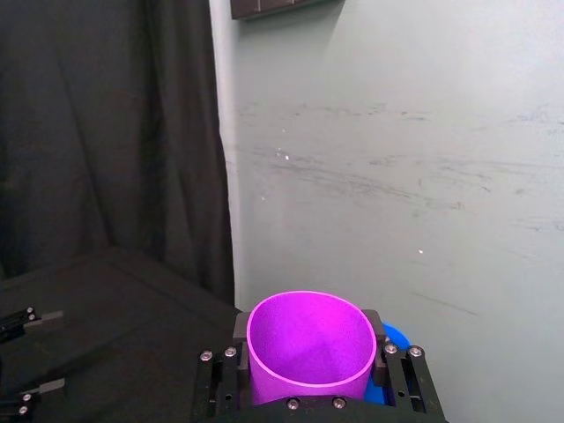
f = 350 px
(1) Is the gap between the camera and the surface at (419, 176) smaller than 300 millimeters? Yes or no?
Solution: no
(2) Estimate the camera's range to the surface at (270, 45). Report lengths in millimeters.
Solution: 736 millimeters
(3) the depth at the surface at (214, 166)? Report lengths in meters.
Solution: 0.882 meters
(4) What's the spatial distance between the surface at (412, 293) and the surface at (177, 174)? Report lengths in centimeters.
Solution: 60.1 centimeters
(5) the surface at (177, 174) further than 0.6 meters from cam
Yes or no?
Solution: yes
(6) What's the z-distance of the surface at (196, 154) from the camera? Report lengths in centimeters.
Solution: 86.1 centimeters
